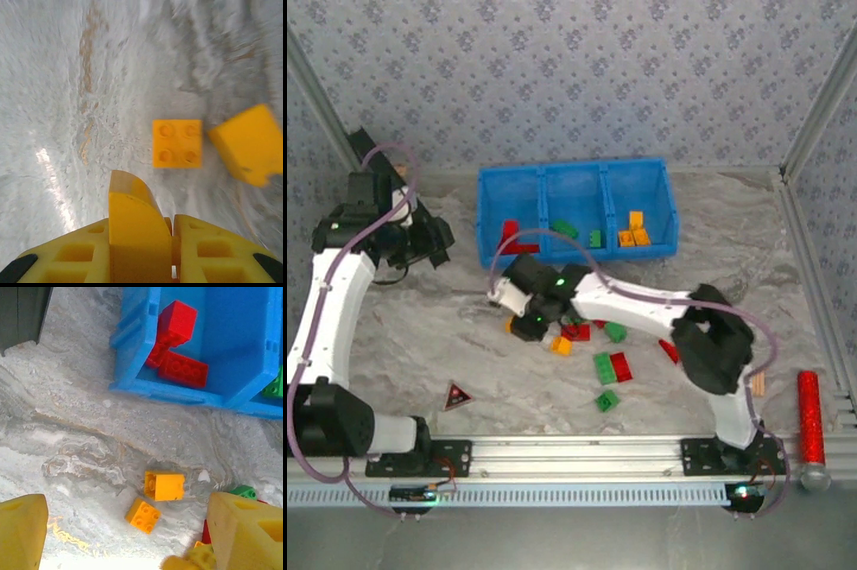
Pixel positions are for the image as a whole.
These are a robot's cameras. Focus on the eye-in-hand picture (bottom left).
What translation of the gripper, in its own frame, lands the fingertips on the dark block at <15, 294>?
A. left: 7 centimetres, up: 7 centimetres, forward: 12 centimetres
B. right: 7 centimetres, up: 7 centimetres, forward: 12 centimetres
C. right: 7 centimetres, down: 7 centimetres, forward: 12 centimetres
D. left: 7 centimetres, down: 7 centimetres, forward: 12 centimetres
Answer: A
